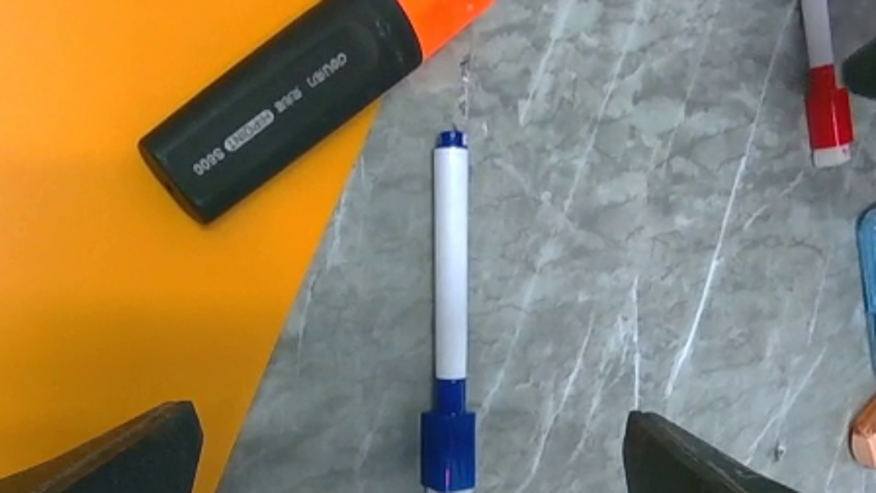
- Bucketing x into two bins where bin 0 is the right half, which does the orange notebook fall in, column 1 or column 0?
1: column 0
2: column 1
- 2
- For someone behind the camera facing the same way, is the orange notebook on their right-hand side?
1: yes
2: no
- 2
